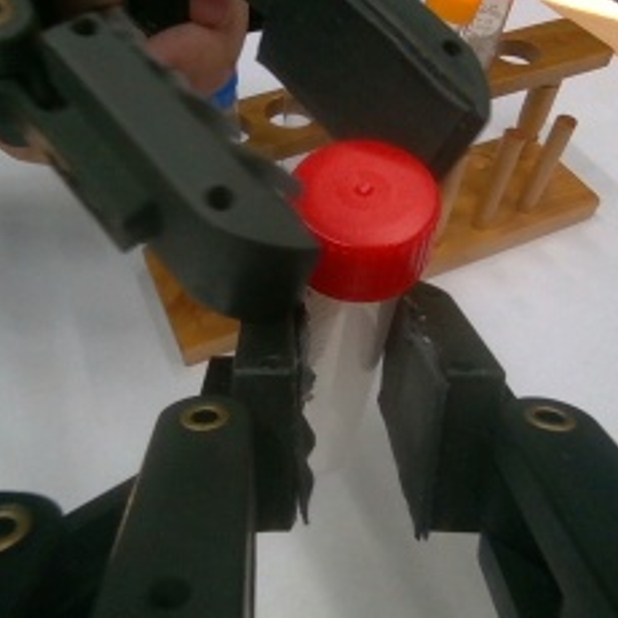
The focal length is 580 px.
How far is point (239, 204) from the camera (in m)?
0.071
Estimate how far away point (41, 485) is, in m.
0.233
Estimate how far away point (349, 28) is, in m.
0.092
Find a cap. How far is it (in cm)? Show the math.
Position in the image: (362, 218)
Opposite edges: (360, 141), (383, 300)
Size in pixels = sqrt((383 - 360)^2 + (300 - 141)^2) = 161 px
Real size ≈ 2.0 cm
Depth = focal length * real size / size in pixels = 580 * 2.0 / 161 = 7.2 cm
